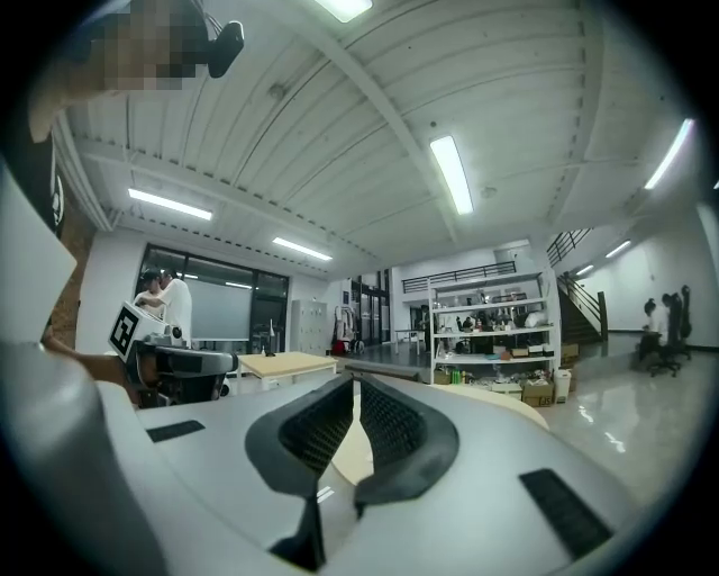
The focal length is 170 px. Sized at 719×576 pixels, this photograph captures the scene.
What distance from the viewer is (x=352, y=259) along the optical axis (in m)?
4.32

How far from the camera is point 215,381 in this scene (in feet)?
0.61

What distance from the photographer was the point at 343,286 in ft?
20.05

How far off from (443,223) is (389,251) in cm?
147.6

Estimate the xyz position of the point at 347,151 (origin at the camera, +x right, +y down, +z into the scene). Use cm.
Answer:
(-8.7, -145.0, 146.5)

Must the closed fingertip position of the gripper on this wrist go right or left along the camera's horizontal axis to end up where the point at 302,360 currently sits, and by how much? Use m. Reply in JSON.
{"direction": "left", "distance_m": 0.677}

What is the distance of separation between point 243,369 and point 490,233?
6036mm

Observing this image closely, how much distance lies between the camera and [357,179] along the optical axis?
1.85 meters

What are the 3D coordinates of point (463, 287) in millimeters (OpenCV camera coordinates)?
(1930, -71, 2758)

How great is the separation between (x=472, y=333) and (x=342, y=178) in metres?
2.89

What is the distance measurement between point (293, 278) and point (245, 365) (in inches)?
130.99

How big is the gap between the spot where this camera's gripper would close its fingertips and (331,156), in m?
2.08

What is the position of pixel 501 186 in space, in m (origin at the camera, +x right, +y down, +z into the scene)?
(1.963, -1.420, 1.652)

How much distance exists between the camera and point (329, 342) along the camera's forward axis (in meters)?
5.28

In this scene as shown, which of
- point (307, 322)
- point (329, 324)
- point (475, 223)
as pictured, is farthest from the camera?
point (329, 324)

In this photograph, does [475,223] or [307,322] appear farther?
[307,322]

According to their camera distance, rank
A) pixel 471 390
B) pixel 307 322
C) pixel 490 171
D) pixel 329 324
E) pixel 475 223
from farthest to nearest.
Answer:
pixel 329 324 > pixel 307 322 > pixel 475 223 > pixel 490 171 > pixel 471 390

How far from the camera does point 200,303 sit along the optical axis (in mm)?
3054

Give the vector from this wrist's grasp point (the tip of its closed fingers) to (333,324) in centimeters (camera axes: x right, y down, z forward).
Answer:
(-75.7, 104.9, 543.8)

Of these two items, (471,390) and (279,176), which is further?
(279,176)

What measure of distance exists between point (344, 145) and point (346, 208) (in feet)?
3.43

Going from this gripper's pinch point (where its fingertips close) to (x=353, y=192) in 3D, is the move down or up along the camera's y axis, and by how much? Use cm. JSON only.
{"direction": "up", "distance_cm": 137.3}

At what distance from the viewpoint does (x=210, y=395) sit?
180mm

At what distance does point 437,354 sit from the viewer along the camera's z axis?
9.138 feet

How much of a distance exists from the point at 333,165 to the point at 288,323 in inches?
155.22

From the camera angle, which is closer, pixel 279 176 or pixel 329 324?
pixel 279 176

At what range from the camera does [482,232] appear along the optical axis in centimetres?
280.3
